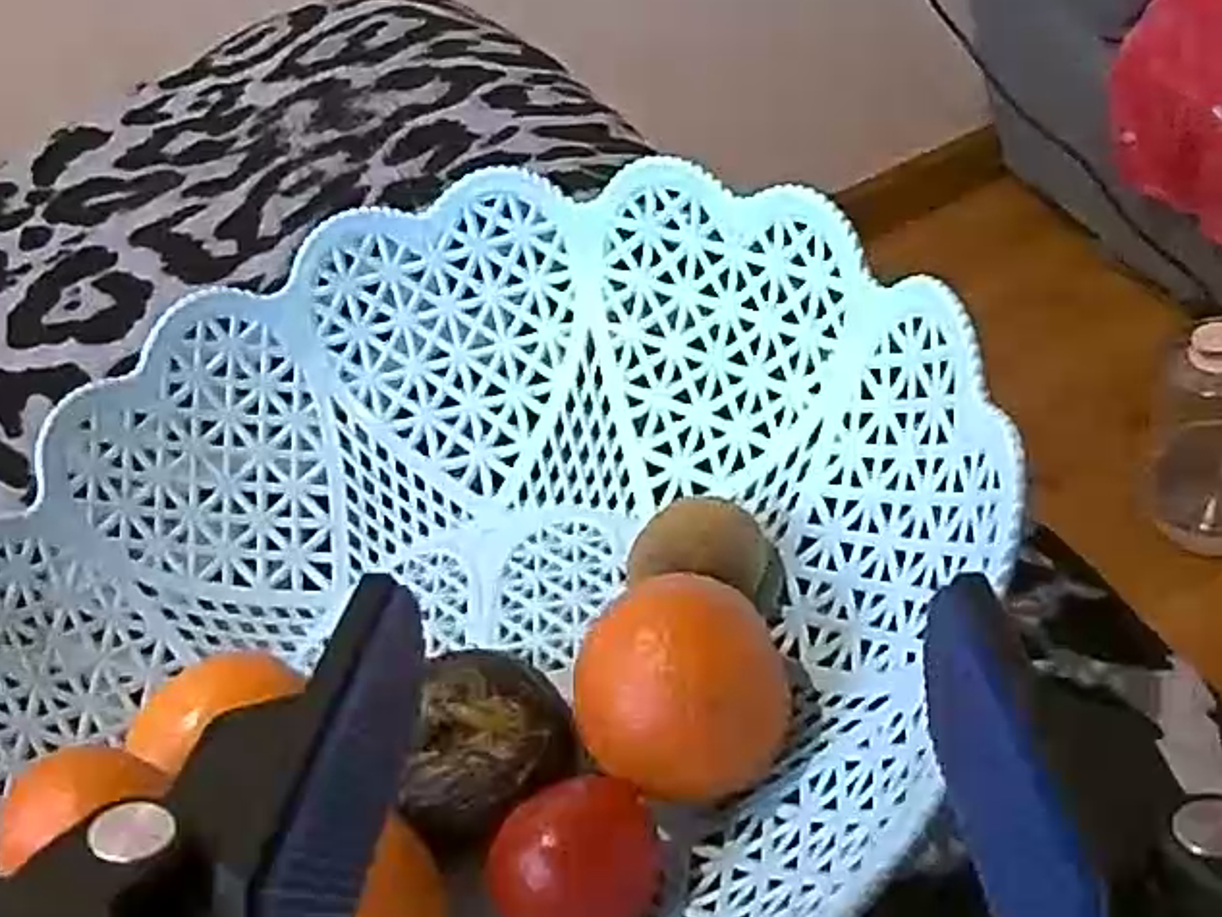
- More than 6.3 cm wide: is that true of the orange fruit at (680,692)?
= no
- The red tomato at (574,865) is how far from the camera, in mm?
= 170
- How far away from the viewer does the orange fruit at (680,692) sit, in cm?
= 18.1
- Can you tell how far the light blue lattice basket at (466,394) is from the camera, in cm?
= 27.9
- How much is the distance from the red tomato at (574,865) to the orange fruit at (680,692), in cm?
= 3.3
